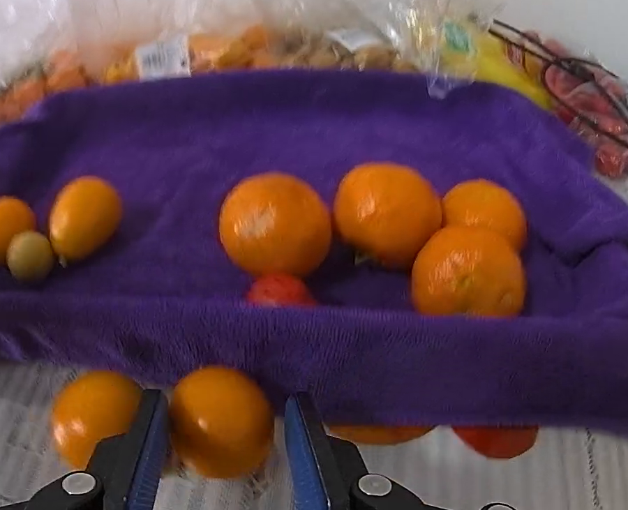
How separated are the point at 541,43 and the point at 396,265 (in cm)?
34.3

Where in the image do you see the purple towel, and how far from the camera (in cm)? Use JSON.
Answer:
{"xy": [289, 127], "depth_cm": 27.3}

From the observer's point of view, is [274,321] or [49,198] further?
[49,198]

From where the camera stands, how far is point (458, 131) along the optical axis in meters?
0.26

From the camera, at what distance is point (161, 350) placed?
12.6cm

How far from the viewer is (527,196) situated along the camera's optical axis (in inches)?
8.30

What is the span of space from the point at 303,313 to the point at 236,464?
4.7cm

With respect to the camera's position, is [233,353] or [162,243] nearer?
[233,353]

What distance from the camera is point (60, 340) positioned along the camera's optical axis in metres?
0.13

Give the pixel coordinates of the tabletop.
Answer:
(591, 506)

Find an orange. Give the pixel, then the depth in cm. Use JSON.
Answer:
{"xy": [222, 421], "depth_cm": 10.6}

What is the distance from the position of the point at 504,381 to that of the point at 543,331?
0.068ft

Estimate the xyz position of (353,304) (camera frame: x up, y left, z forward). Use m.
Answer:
(-0.019, -0.016, 0.168)

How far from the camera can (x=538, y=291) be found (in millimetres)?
172

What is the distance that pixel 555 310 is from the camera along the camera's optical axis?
0.534ft

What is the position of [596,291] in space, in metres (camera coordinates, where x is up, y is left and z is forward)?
(-0.011, -0.119, 0.150)

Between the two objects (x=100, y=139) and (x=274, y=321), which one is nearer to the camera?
(x=274, y=321)

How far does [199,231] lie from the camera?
0.650 feet

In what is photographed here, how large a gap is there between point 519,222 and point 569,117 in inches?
6.35

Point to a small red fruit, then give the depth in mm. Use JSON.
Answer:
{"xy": [278, 291], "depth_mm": 144}

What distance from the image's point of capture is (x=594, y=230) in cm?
16.0
